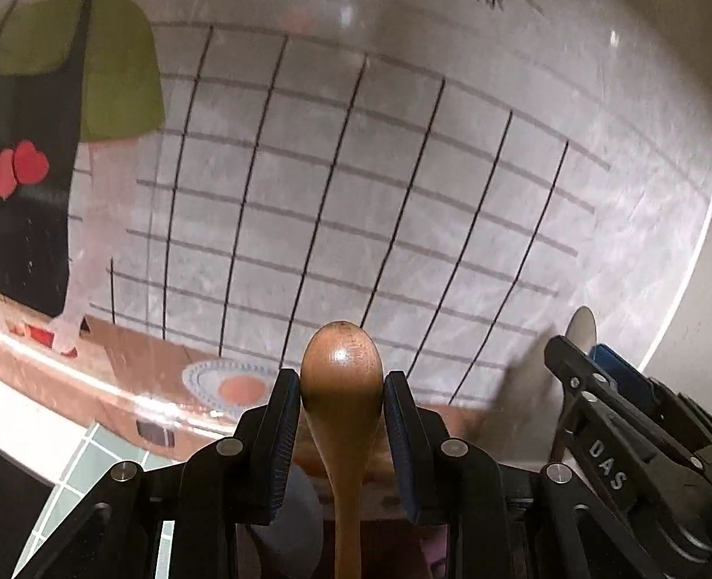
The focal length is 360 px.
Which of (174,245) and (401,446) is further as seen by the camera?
(174,245)

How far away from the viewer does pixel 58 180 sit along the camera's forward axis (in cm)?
15.9

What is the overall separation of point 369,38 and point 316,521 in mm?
233

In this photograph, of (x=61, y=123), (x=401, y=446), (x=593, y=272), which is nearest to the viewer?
(x=401, y=446)

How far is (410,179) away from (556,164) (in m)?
0.090

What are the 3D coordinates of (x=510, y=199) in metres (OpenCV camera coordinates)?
(0.087, -0.050, 0.182)

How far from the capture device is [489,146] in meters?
0.169

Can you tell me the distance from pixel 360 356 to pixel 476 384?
145mm

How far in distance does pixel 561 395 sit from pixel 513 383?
0.187 ft

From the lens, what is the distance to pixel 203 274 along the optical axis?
0.629 feet

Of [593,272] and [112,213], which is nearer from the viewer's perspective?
[112,213]

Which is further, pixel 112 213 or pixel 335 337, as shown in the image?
pixel 112 213

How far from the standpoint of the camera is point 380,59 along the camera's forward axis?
149 mm

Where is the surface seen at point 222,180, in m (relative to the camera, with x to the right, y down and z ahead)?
(-0.070, -0.057, 0.170)

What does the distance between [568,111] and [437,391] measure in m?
0.201

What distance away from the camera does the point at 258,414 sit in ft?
0.314

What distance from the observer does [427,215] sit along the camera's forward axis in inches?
7.25

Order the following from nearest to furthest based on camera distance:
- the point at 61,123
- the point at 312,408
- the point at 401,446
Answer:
the point at 401,446 < the point at 312,408 < the point at 61,123

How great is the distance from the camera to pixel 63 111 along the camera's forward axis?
0.141 meters

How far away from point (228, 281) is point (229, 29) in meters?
0.141

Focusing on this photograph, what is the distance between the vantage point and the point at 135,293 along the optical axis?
0.194m

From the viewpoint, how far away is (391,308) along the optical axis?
0.679ft

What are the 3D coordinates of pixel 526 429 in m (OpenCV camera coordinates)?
(0.147, 0.120, 0.263)
